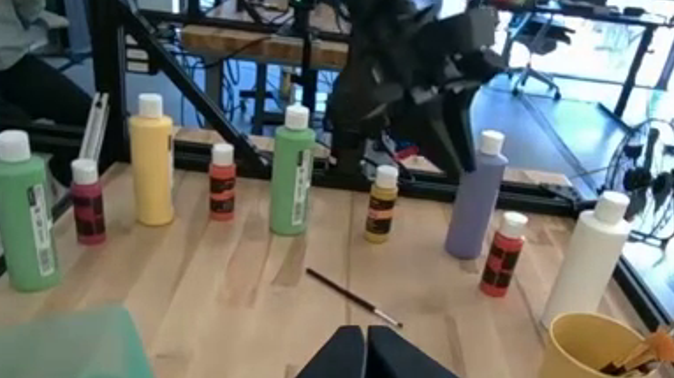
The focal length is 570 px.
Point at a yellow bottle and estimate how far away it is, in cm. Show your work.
Pixel: (152, 127)
Endpoints: (149, 93), (153, 225)
Apparent size = √((153 − 149)² + (225 − 93)²) = 132 px
Actual size ≈ 16.2 cm
Distance = focal length × actual size ÷ apparent size = 570 × 16.2 ÷ 132 = 70.0 cm
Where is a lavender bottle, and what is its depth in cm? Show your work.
Pixel: (476, 201)
Endpoints: (458, 258), (495, 133)
Apparent size = √((495 − 458)² + (258 − 133)²) = 130 px
Actual size ≈ 16.3 cm
Distance = focal length × actual size ÷ apparent size = 570 × 16.3 ÷ 130 = 71.5 cm
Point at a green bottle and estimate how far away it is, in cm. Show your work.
Pixel: (18, 173)
Endpoints: (9, 130), (38, 289)
Apparent size = √((38 − 9)² + (289 − 130)²) = 162 px
Actual size ≈ 16.3 cm
Distance = focal length × actual size ÷ apparent size = 570 × 16.3 ÷ 162 = 57.4 cm
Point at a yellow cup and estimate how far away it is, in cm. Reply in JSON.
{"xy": [593, 340], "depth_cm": 47.7}
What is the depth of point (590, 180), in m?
3.116
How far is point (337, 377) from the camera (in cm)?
8.2
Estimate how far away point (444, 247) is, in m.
0.770
